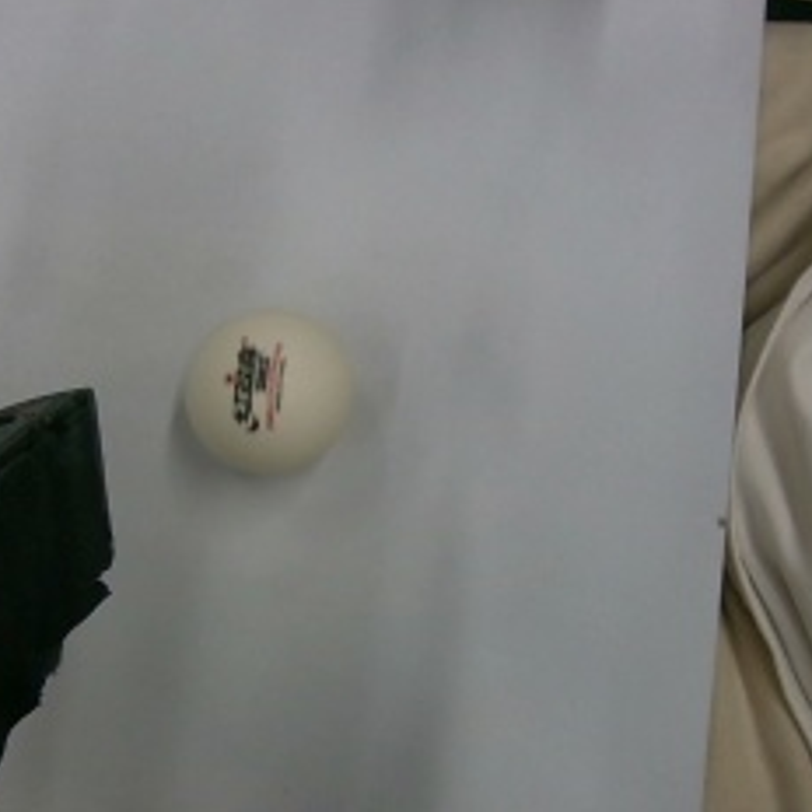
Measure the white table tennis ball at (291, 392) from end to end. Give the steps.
Real size ≈ 3.8 cm
Edge pixels: (187, 392), (351, 392)
Size in the image = 351 − 187 = 164 px
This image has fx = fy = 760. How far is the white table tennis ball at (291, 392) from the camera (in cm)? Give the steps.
Distance = focal length × real size ÷ size in the image = 760 × 3.8 ÷ 164 = 17.6 cm
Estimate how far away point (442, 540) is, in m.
0.205
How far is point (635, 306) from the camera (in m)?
0.217
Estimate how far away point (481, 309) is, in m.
0.214
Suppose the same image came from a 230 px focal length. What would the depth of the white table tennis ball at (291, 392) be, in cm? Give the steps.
Distance = focal length × real size ÷ size in the image = 230 × 3.8 ÷ 164 = 5.3 cm
